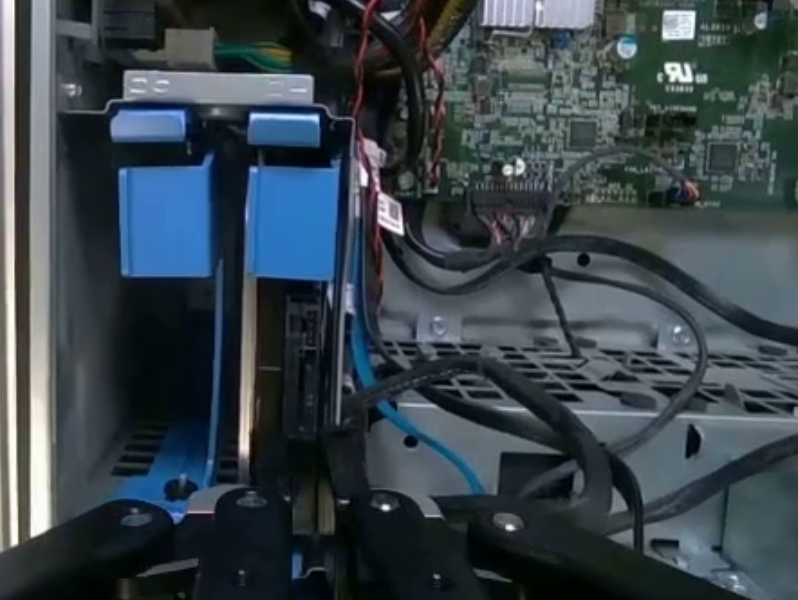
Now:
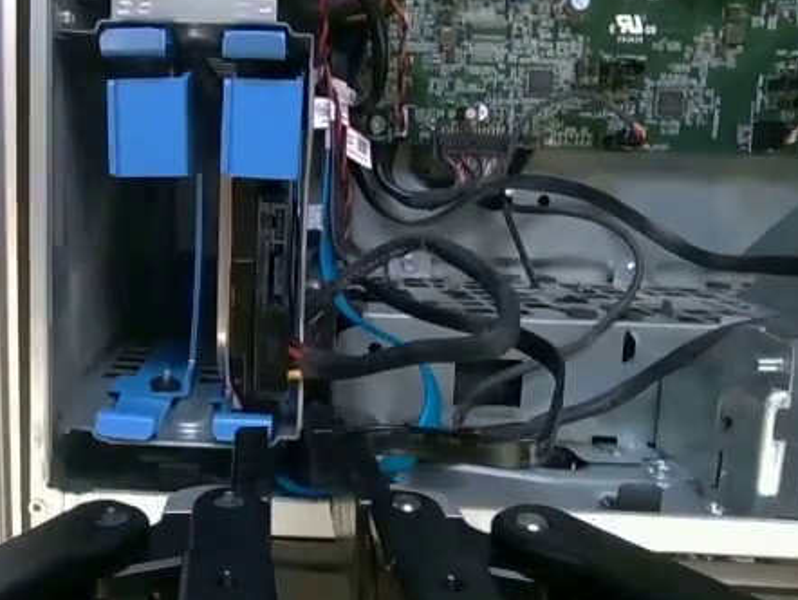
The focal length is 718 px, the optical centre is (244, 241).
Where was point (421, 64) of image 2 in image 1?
[453, 114]
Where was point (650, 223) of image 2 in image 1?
[702, 287]
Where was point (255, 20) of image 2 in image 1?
[286, 101]
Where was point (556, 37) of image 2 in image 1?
[600, 86]
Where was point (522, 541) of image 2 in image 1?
on the gripper
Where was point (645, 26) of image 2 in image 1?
[695, 74]
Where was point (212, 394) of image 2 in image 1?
hidden
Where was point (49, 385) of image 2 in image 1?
[52, 514]
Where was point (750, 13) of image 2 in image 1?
out of view
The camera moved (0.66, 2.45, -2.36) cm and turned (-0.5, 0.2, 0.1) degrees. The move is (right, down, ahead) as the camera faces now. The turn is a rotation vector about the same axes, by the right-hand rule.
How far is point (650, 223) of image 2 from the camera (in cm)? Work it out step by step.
In image 1: (702, 287)
Lens distortion: small
Without the rotation = (702, 287) rotated by (0.5, -0.2, -0.1) degrees = (698, 280)
Parallax in y = 280 - 223 = 57 px
Pixels from centre = 280 - 241 = 39 px
Depth = (focal length * move down - pixels from centre * move ahead) / parallax = (718 * 2.45 - 39 * (-2.36)) / 57 = (1759.1 - (-92.04)) / 57 = 1851.14 / 57 = 32.5 cm
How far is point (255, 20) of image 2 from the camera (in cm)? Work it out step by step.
In image 1: (286, 101)
Lens distortion: small
Without the rotation = (286, 101) rotated by (0.5, -0.2, -0.1) degrees = (283, 94)
Parallax in y = 94 - 20 = 74 px
Pixels from centre = 94 - 241 = -147 px
Depth = (focal length * move down - pixels from centre * move ahead) / parallax = (718 * 2.45 - (-147) * (-2.36)) / 74 = (1759.1 - 346.92) / 74 = 1412.18 / 74 = 19.1 cm
